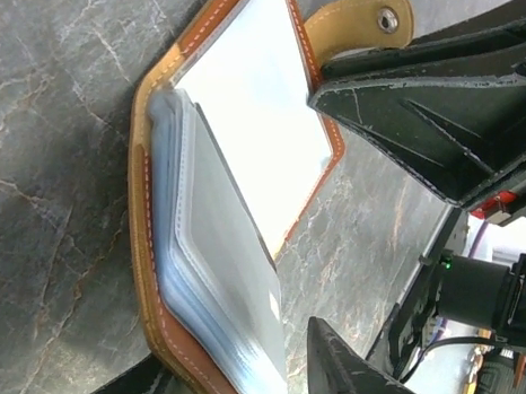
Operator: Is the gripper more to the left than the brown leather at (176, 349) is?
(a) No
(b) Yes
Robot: (a)
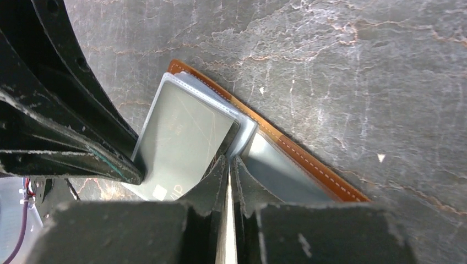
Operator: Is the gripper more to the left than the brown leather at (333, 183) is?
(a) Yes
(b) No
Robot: (a)
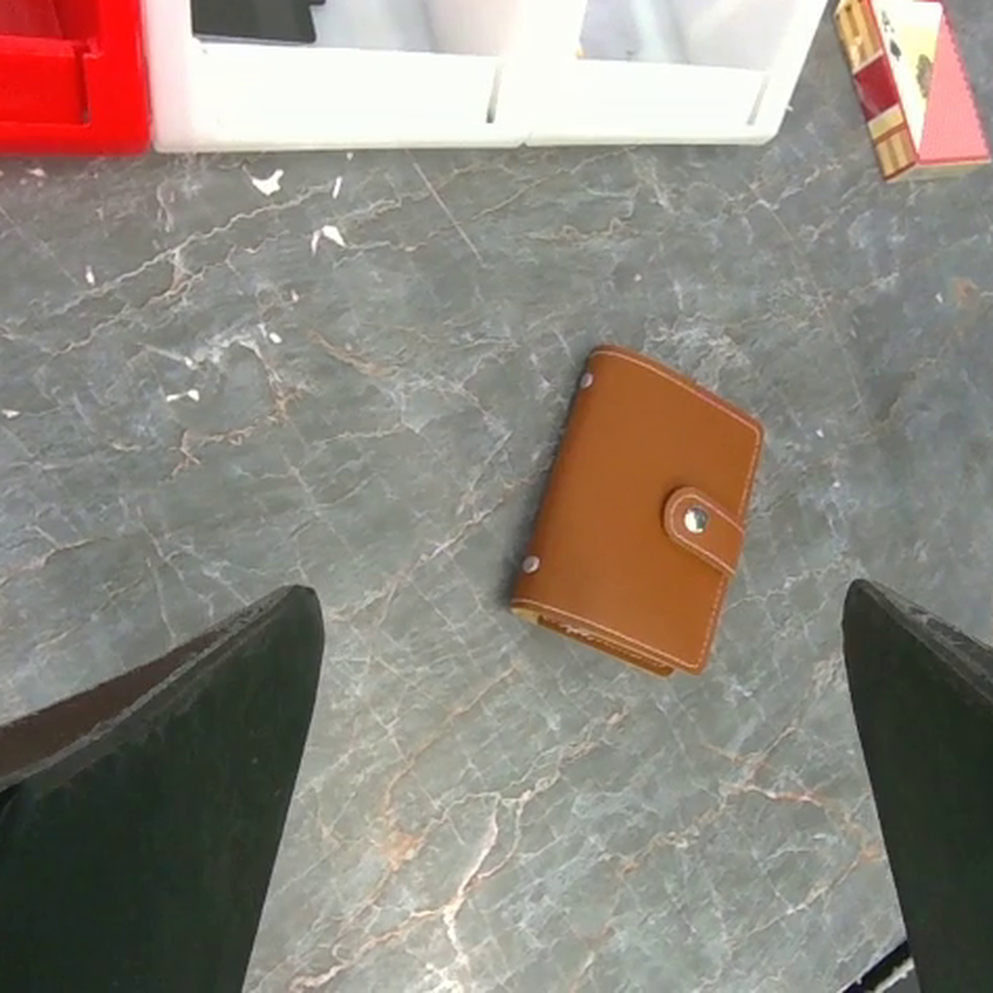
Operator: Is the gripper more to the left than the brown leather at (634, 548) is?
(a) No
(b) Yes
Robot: (b)
